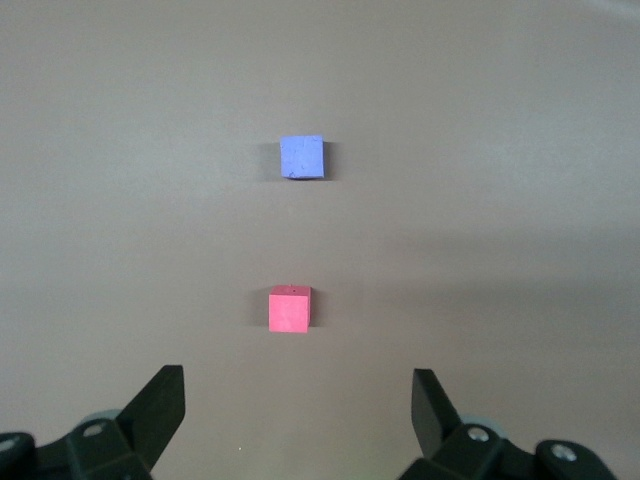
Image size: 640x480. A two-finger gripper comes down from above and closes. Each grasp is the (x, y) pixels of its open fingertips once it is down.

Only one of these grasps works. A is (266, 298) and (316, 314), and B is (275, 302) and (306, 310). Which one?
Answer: A

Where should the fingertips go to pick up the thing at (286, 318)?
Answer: [[265, 306], [315, 308]]

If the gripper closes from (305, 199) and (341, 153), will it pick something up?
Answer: No

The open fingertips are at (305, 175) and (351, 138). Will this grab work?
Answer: No

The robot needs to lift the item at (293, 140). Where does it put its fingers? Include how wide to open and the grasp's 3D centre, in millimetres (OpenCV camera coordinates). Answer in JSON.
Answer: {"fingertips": [[277, 158], [329, 158]], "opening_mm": 80, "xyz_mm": [-30, -132, 598]}

